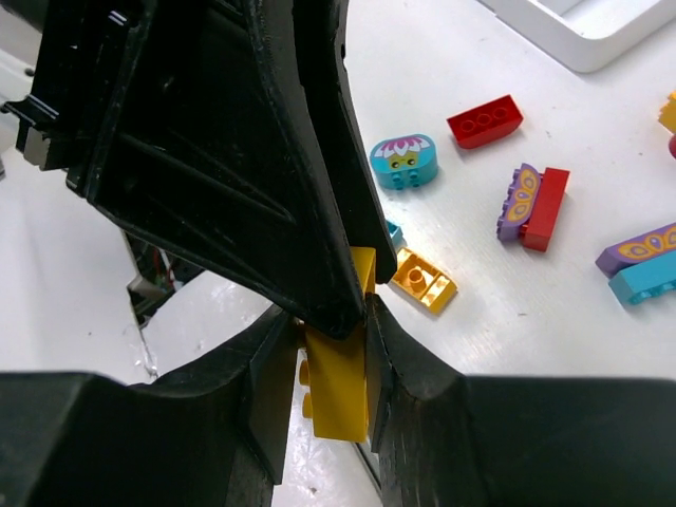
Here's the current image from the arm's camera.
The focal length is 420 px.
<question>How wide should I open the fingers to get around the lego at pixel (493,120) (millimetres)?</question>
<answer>37 mm</answer>
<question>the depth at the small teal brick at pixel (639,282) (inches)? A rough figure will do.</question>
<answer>12 in</answer>
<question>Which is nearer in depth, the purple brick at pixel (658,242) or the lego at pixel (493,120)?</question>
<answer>the purple brick</answer>
